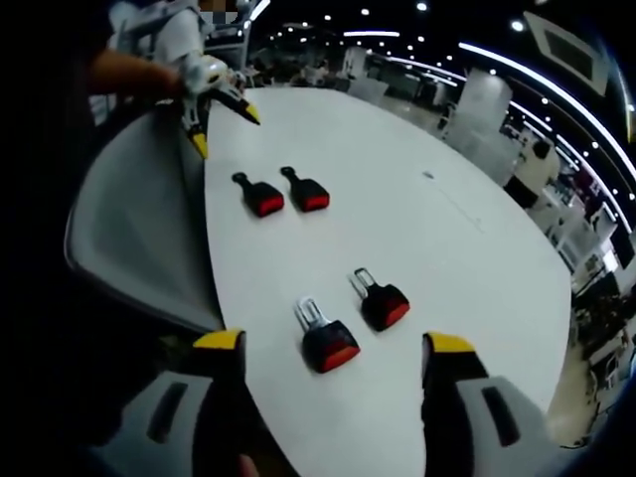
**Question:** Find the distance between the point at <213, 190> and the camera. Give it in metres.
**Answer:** Along the camera's viewing axis, the point at <213, 190> is 0.36 m out.

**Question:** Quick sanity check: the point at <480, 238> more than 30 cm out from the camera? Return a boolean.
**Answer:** true

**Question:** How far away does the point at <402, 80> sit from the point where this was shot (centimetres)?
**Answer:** The z-distance from the camera to the point at <402, 80> is 419 cm.

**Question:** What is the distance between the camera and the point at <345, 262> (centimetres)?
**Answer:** The distance between the lens and the point at <345, 262> is 30 cm.

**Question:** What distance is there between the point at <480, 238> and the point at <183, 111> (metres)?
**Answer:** The point at <480, 238> and the point at <183, 111> are 0.69 m apart.

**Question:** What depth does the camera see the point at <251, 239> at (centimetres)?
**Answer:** The point at <251, 239> sits 30 cm from the camera.

